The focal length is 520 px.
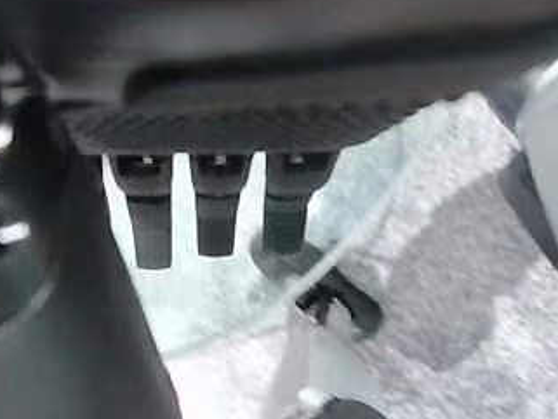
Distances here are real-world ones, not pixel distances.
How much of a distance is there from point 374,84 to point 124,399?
4.7cm

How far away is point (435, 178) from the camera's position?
0.637 meters

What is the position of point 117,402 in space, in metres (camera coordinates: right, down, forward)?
(-0.019, 0.023, 0.059)

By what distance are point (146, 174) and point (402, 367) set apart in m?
0.619

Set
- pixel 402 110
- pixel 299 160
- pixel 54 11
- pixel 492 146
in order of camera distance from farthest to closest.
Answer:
1. pixel 492 146
2. pixel 299 160
3. pixel 402 110
4. pixel 54 11

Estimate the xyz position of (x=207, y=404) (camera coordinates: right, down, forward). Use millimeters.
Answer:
(-101, 285, 739)

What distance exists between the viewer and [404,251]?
660 mm

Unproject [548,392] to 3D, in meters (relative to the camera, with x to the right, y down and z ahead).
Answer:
(0.304, 0.213, 0.657)

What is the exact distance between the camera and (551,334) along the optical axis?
2.116ft

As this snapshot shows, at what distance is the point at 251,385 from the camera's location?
28.27 inches

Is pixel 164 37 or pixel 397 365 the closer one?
pixel 164 37

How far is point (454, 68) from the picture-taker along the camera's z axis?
0.066 metres

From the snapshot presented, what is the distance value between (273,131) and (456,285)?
619 mm

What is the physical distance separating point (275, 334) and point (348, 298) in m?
0.114

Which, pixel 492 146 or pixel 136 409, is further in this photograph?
pixel 492 146

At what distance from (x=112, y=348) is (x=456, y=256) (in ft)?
2.067

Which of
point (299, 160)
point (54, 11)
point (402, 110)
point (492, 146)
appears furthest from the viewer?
point (492, 146)

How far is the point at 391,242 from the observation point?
66.1cm

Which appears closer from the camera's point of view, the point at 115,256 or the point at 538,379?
the point at 115,256

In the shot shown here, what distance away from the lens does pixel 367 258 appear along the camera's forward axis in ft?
2.204

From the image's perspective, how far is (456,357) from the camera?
0.673 metres

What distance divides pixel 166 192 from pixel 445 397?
634 mm

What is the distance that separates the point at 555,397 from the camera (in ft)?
2.153
